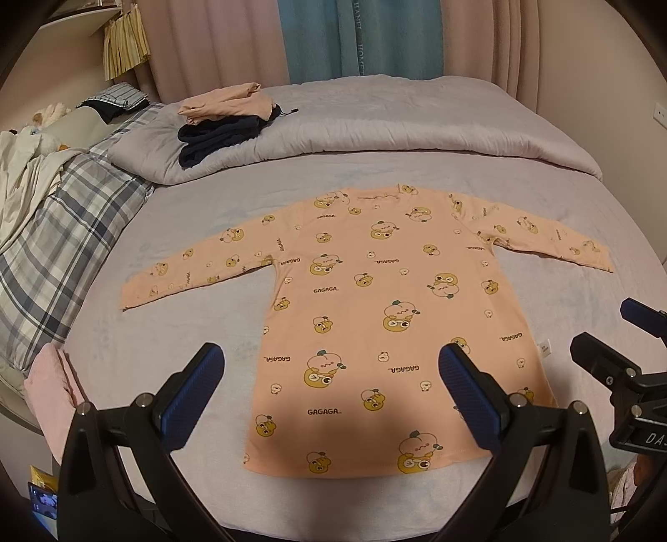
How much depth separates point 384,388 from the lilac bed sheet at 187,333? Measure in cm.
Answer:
7.0 cm
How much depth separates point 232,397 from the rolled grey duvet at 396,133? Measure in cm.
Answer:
28.3 cm
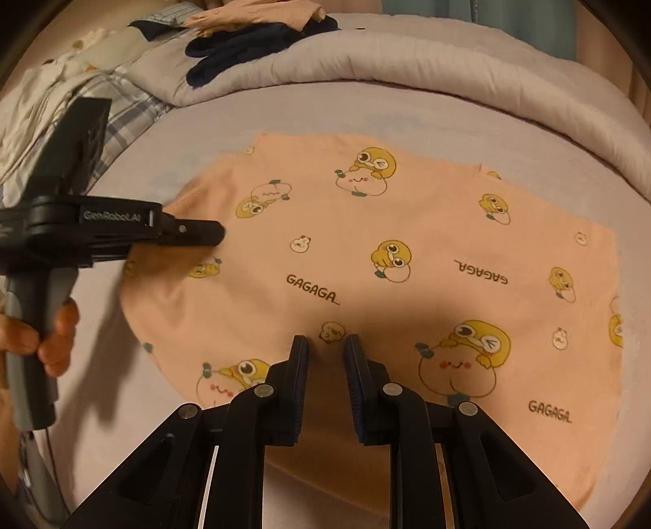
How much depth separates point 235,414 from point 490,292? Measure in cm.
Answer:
6.1 cm
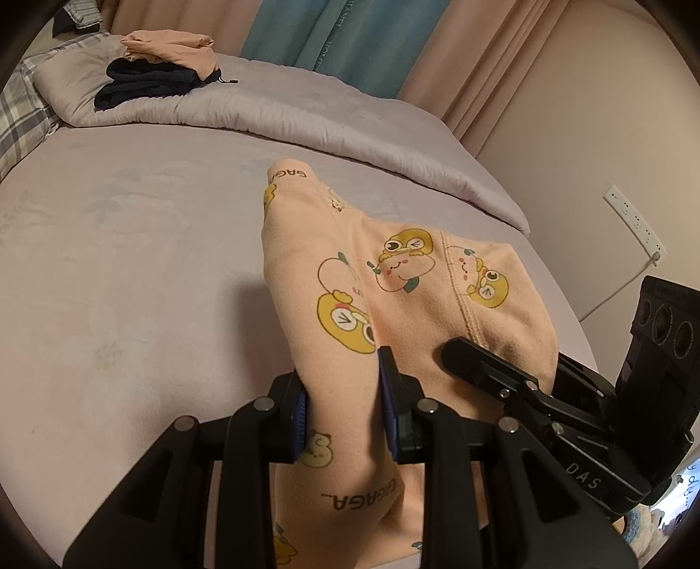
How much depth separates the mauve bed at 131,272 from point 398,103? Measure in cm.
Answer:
86.3 cm
